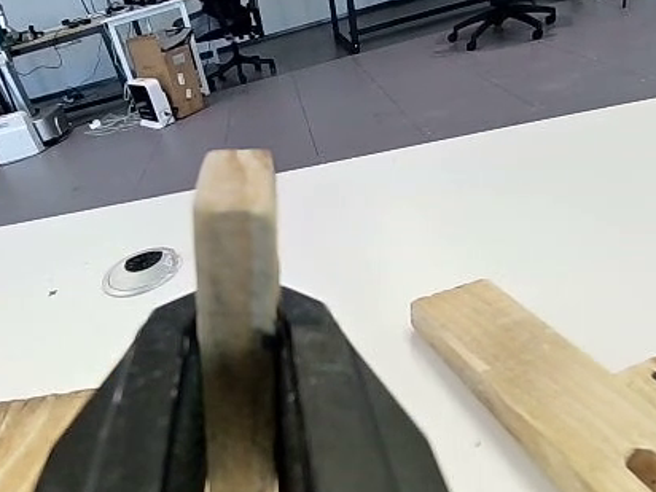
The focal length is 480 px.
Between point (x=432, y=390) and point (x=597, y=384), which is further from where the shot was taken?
point (x=432, y=390)
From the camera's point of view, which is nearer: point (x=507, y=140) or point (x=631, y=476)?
point (x=631, y=476)
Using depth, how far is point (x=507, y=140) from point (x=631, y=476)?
around 289 millimetres
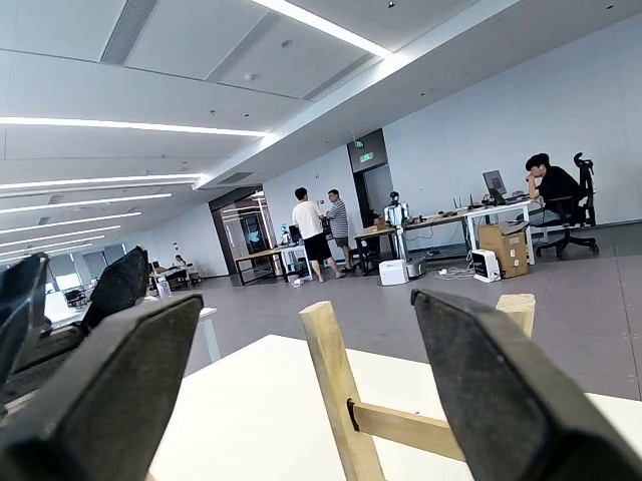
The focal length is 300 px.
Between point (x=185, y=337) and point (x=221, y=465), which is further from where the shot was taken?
point (x=221, y=465)
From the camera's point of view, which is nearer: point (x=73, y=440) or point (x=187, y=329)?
point (x=73, y=440)
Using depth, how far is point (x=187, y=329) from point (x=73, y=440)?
around 36 millimetres
